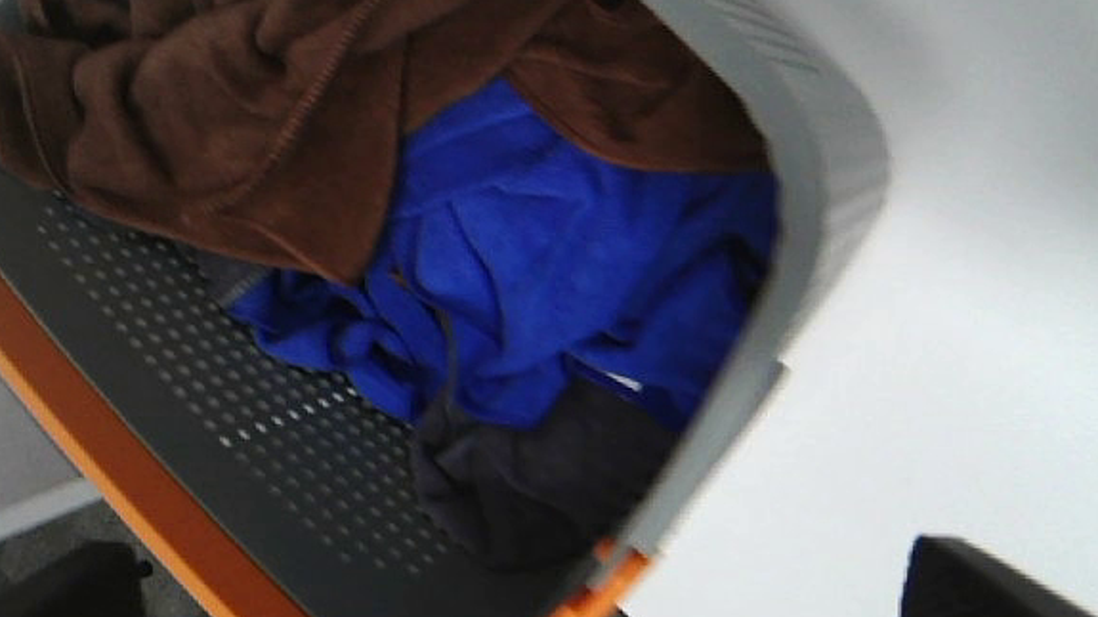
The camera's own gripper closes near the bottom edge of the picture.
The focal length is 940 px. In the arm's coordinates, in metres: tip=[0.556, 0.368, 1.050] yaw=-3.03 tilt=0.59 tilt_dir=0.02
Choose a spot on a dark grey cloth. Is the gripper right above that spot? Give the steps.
Dark grey cloth: pixel (545, 486)
Where the gripper would land: (957, 240)
Error right in the image ≈ -0.137 m
Error up in the image ≈ -0.113 m
Image right, in the arm's axes = (cos(yaw), sin(yaw)) = (cos(-3.03), sin(-3.03)) = (-0.994, -0.111)
Image up, in the arm's axes = (-sin(yaw), cos(yaw)) = (0.111, -0.994)
Move = error right × image right + error up × image up = -0.137 × (-0.994, -0.111) + (-0.113) × (0.111, -0.994) = (0.124, 0.128) m
New position = tip + move = (0.556, 0.368) + (0.124, 0.128) = (0.680, 0.496) m
Distance to move = √(0.124² + 0.128²) = 0.178 m
Lined up (within 0.02 m)? 0.178 ≥ 0.02, so no
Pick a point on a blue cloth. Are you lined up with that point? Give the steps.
Blue cloth: pixel (545, 268)
Where the gripper would land: (957, 240)
Error right in the image ≈ -0.142 m
Error up in the image ≈ -0.016 m
Image right, in the arm's axes = (cos(yaw), sin(yaw)) = (cos(-3.03), sin(-3.03)) = (-0.994, -0.111)
Image up, in the arm's axes = (-sin(yaw), cos(yaw)) = (0.111, -0.994)
Move = error right × image right + error up × image up = -0.142 × (-0.994, -0.111) + (-0.016) × (0.111, -0.994) = (0.139, 0.032) m
New position = tip + move = (0.556, 0.368) + (0.139, 0.032) = (0.695, 0.400) m
Distance to move = √(0.139² + 0.032²) = 0.143 m
Lined up (within 0.02 m)? 0.143 ≥ 0.02, so no
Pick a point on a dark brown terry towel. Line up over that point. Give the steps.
Dark brown terry towel: pixel (279, 96)
Where the gripper would land: (957, 240)
Error right in the image ≈ -0.238 m
Error up in the image ≈ 0.049 m
Image right, in the arm's axes = (cos(yaw), sin(yaw)) = (cos(-3.03), sin(-3.03)) = (-0.994, -0.111)
Image up, in the arm's axes = (-sin(yaw), cos(yaw)) = (0.111, -0.994)
Move = error right × image right + error up × image up = -0.238 × (-0.994, -0.111) + 0.049 × (0.111, -0.994) = (0.242, -0.022) m
New position = tip + move = (0.556, 0.368) + (0.242, -0.022) = (0.798, 0.346) m
Distance to move = √(0.242² + (-0.022)²) = 0.243 m
Lined up to begin with (within 0.02 m)? 0.243 ≥ 0.02, so no
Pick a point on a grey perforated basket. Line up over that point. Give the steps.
Grey perforated basket: pixel (163, 325)
Where the gripper would land: (957, 240)
Error right in the image ≈ -0.313 m
Error up in the image ≈ -0.058 m
Image right, in the arm's axes = (cos(yaw), sin(yaw)) = (cos(-3.03), sin(-3.03)) = (-0.994, -0.111)
Image up, in the arm's axes = (-sin(yaw), cos(yaw)) = (0.111, -0.994)
Move = error right × image right + error up × image up = -0.313 × (-0.994, -0.111) + (-0.058) × (0.111, -0.994) = (0.305, 0.092) m
New position = tip + move = (0.556, 0.368) + (0.305, 0.092) = (0.861, 0.460) m
Distance to move = √(0.305² + 0.092²) = 0.319 m
Lined up to begin with (within 0.02 m)? 0.319 ≥ 0.02, so no
